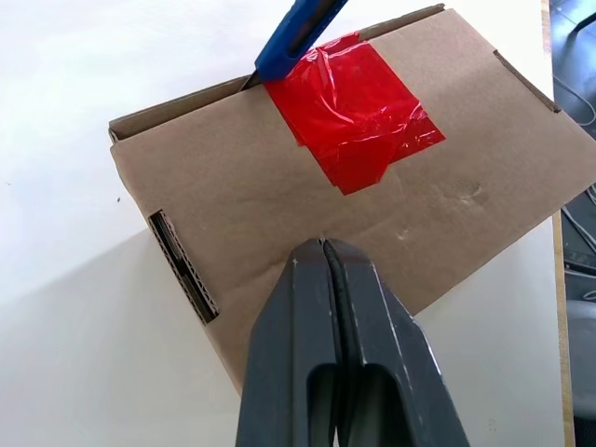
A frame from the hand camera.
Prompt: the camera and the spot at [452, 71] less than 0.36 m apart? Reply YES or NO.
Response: YES

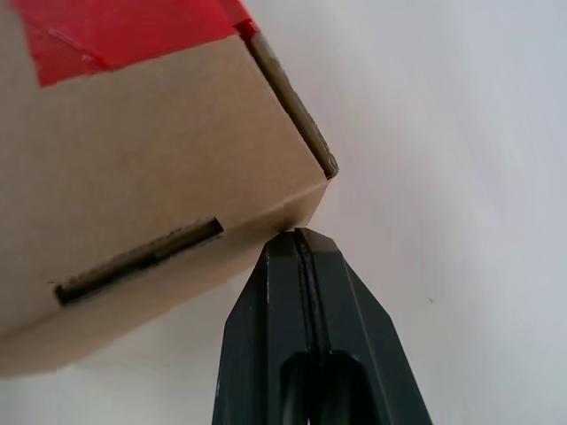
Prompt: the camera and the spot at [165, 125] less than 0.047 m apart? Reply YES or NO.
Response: NO

